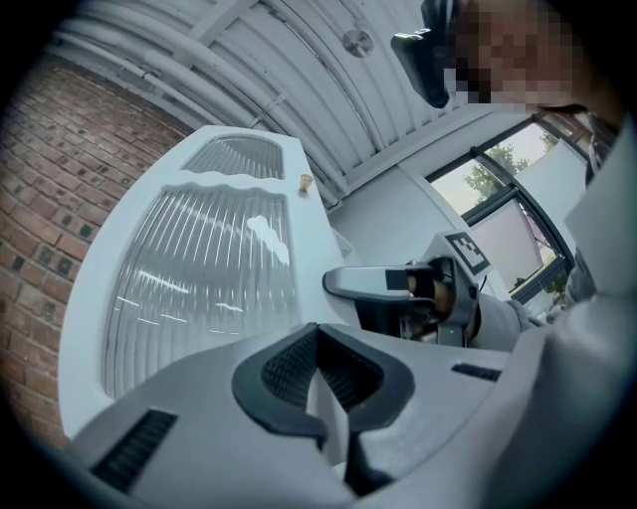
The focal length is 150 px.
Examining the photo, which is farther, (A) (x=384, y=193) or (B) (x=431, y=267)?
(A) (x=384, y=193)

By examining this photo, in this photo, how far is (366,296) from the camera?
11.6 centimetres

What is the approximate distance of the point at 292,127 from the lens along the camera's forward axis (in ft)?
2.670

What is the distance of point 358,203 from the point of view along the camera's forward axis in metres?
1.573

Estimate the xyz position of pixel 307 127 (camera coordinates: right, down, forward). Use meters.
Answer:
(-0.101, -1.155, 1.146)

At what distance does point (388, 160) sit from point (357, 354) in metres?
1.803

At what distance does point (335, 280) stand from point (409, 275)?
0.217 ft

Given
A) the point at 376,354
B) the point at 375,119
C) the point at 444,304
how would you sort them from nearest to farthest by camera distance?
1. the point at 376,354
2. the point at 444,304
3. the point at 375,119

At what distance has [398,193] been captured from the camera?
1310mm

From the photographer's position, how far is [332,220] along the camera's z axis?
67.51 inches

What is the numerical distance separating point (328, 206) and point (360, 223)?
1.213 feet

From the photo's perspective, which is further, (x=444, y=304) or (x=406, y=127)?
(x=406, y=127)

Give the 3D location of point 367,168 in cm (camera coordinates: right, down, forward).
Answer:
(54.9, -93.3, 148.7)

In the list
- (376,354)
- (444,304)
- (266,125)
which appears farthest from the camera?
(266,125)

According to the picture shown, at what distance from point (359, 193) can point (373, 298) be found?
1.709 m

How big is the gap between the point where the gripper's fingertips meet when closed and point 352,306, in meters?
0.040

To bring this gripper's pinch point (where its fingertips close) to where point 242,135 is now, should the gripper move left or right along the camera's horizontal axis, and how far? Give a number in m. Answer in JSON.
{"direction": "left", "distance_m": 0.167}

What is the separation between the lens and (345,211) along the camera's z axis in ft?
5.405

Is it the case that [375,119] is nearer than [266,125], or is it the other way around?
[266,125]

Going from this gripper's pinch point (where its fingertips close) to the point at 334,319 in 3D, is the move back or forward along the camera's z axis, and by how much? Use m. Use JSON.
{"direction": "forward", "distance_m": 0.021}

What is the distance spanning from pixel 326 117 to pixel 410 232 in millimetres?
1265

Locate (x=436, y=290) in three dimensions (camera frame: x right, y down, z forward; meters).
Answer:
(0.114, 0.037, 0.120)

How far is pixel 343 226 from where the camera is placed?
1585 millimetres

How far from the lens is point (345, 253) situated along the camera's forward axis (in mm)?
1007

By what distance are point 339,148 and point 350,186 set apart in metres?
0.423

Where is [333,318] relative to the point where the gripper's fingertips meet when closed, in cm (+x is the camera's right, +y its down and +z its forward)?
(0.7, 0.8, 2.1)

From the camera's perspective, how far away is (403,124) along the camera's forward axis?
3.889 feet
